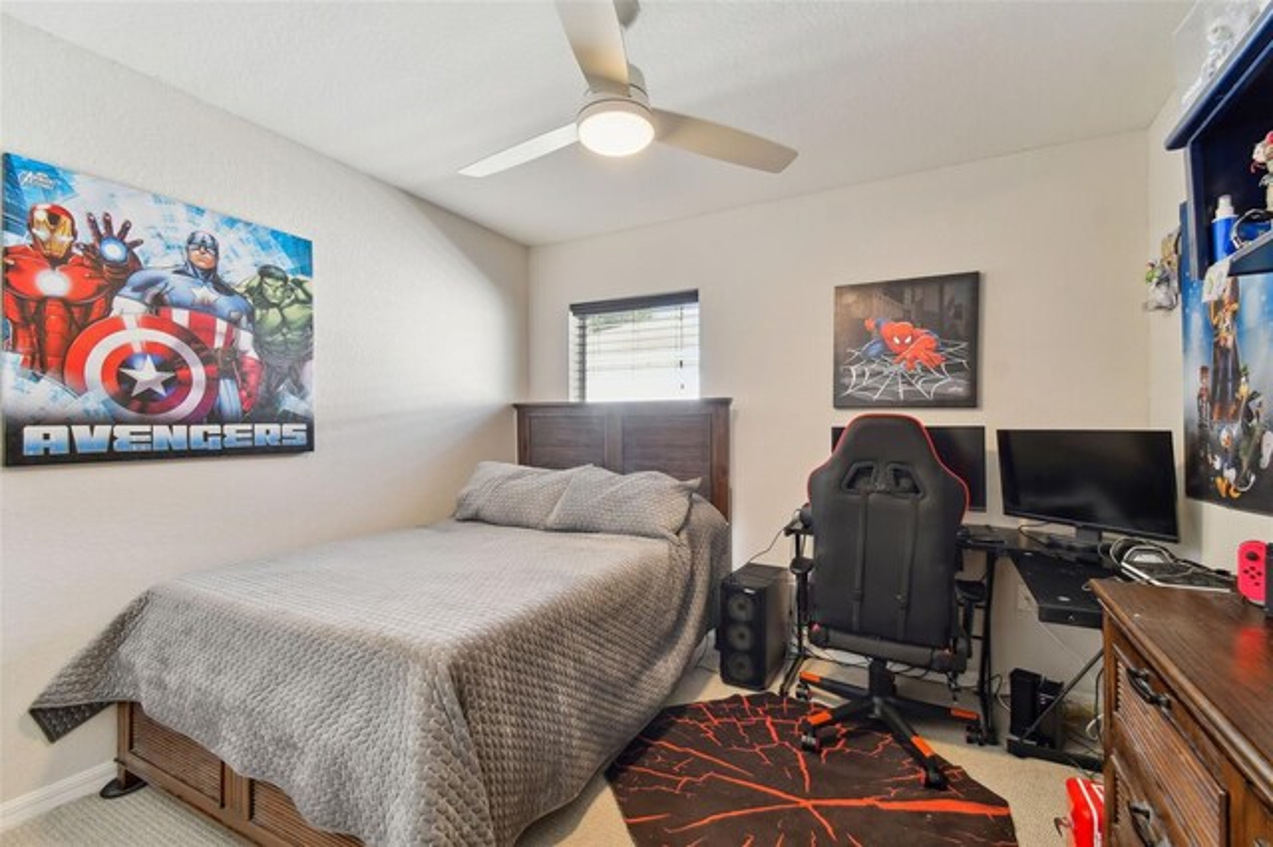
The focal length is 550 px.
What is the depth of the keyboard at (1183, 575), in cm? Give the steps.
Edge pixels: (1122, 571), (1231, 579)
True span ≈ 30.5 cm
Span in pixels = √((1231 - 1122)² + (579 - 571)²) = 109 px
Distance = focal length · true span / span in pixels = 550 · 30.5 / 109 = 153.9 cm
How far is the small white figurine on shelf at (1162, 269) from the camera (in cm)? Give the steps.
Edge pixels: (1168, 232), (1166, 311)
True span ≈ 31.2 cm
Span in pixels = √((1168 - 1166)² + (311 - 232)²) = 79 px
Distance = focal length · true span / span in pixels = 550 · 31.2 / 79 = 217.2 cm
